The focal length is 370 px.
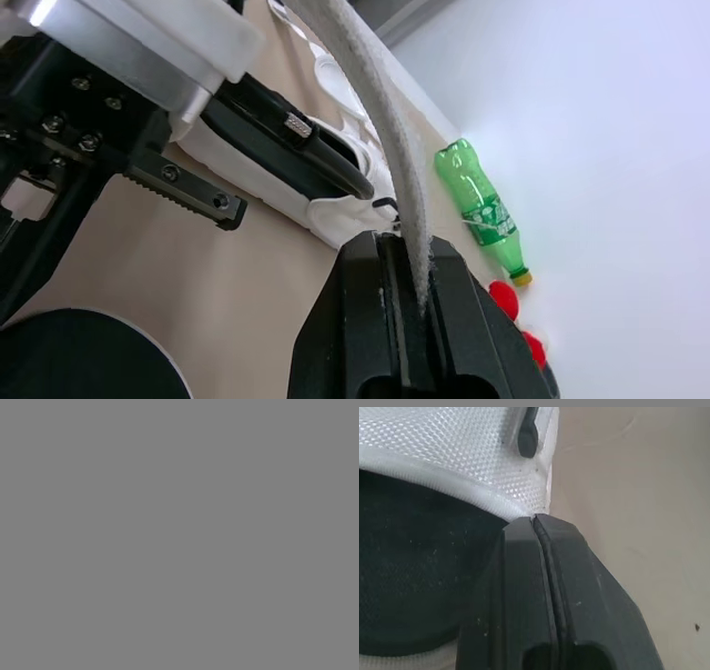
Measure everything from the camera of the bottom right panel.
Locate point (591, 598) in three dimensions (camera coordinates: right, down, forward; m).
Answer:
(0.009, 0.010, 0.064)

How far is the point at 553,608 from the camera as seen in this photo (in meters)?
0.062

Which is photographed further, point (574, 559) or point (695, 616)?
point (695, 616)

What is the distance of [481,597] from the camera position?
0.066 m

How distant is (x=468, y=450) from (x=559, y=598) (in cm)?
4.8

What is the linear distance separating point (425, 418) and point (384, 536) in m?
0.032

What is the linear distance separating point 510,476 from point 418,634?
0.044 meters

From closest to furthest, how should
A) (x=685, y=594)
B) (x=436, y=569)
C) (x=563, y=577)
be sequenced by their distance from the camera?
(x=563, y=577)
(x=436, y=569)
(x=685, y=594)

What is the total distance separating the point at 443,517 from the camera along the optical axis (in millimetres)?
93

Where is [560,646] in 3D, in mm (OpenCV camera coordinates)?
(4, 17, 59)

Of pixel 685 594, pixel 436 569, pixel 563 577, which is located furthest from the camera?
pixel 685 594

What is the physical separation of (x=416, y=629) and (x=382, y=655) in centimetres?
1.0

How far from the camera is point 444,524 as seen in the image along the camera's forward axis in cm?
9.3

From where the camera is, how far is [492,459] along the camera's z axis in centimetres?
9.4

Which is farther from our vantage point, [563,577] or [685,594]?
[685,594]

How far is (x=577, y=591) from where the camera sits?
0.211ft

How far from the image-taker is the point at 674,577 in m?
0.119

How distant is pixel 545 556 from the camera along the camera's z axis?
7.1 centimetres

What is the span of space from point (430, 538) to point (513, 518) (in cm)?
2.1

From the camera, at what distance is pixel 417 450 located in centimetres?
8.8

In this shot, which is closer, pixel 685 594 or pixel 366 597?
pixel 366 597

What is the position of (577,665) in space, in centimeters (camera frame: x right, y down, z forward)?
(0.7, 2.0, 5.9)

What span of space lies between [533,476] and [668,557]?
2.21 inches
